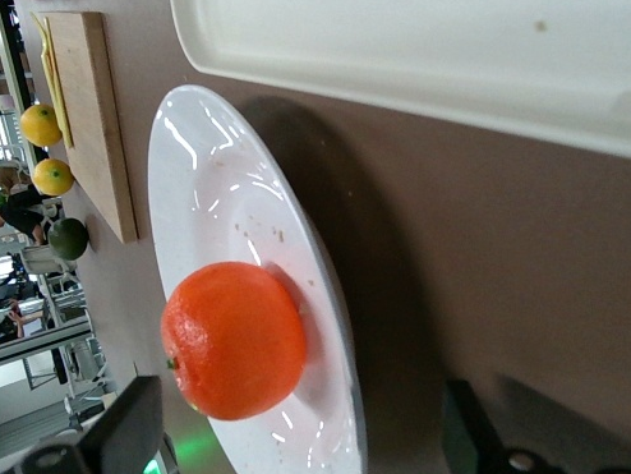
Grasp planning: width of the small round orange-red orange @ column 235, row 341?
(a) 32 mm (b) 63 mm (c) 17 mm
(b)

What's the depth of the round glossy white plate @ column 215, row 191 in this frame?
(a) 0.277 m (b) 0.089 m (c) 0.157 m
(a)

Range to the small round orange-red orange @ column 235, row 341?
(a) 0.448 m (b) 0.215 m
(b)

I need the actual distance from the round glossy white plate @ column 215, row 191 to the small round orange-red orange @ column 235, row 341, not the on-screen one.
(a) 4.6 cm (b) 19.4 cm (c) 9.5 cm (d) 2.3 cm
(c)

